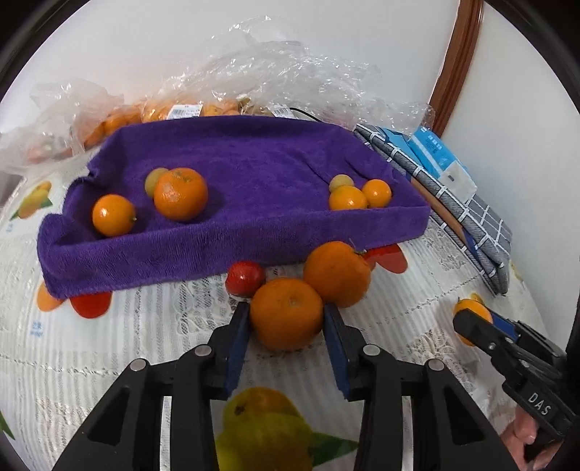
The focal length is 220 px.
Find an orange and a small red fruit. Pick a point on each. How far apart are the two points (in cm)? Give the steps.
Orange: at (286, 306), depth: about 10.6 cm
Small red fruit: at (246, 277), depth: about 12.2 cm
Offset across the image: about 2.6 cm
Depth offset = 12.2 - 10.6 = 1.6 cm
Total distance = sqrt(offset across the image^2 + depth offset^2) = sqrt(2.6^2 + 1.6^2) = 3.1 cm
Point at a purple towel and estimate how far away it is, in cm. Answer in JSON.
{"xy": [266, 170], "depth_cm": 22.6}
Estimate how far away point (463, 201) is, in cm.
29.7
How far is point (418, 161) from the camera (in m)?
0.329
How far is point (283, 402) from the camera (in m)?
0.099
